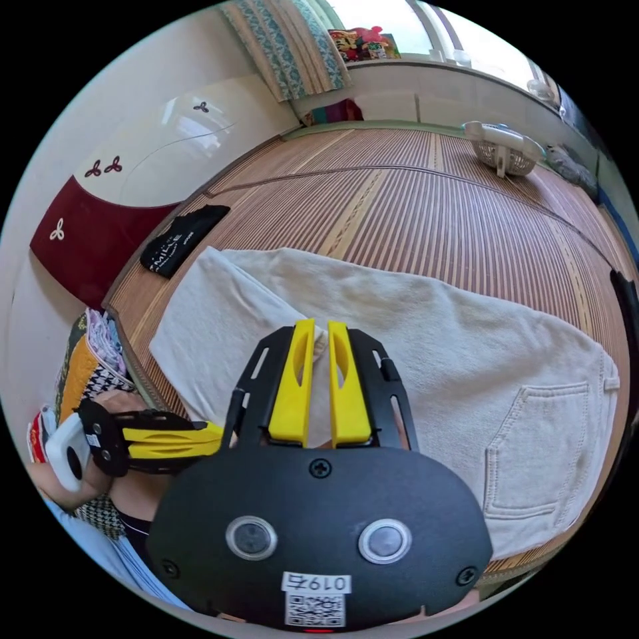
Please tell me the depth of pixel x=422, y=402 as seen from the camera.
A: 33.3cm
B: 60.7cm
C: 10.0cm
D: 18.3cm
D
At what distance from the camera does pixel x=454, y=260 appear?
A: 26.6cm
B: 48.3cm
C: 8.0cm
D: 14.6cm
A
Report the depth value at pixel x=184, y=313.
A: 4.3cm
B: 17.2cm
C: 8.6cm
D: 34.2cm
D
